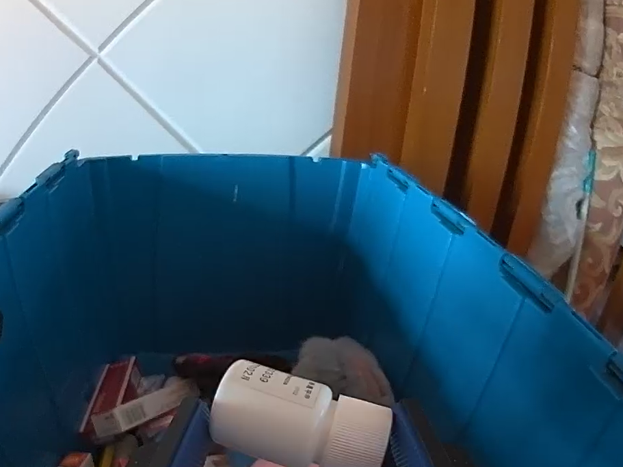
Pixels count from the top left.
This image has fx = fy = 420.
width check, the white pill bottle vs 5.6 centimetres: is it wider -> no
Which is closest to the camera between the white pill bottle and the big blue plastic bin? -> the white pill bottle
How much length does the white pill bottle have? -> 5.0 centimetres
